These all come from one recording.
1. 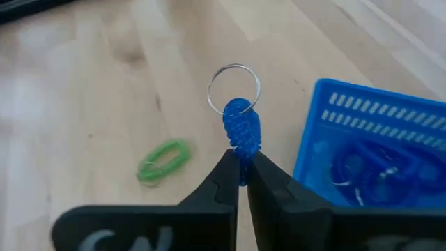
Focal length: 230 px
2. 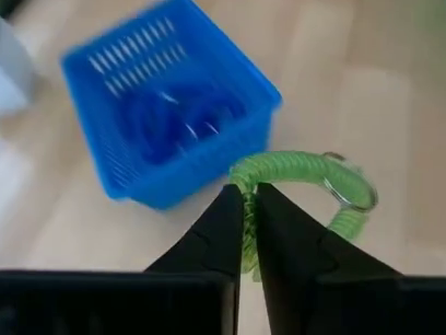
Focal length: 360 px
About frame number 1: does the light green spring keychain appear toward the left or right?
left
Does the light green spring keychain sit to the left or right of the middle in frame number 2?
right
